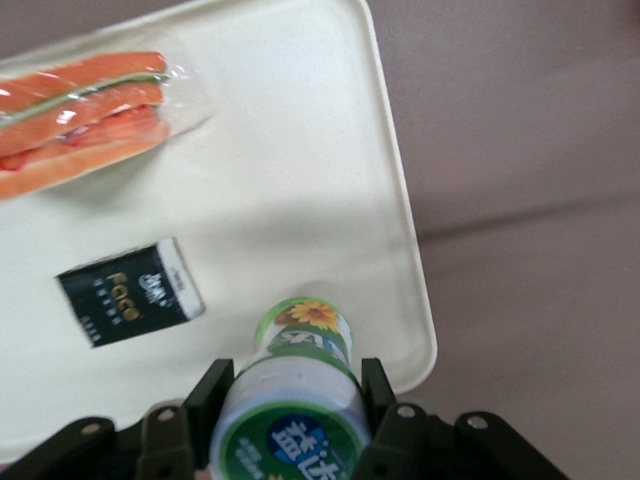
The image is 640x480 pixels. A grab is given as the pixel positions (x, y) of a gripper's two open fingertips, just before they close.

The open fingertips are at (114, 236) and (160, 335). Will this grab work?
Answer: Yes

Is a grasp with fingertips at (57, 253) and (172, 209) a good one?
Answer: No

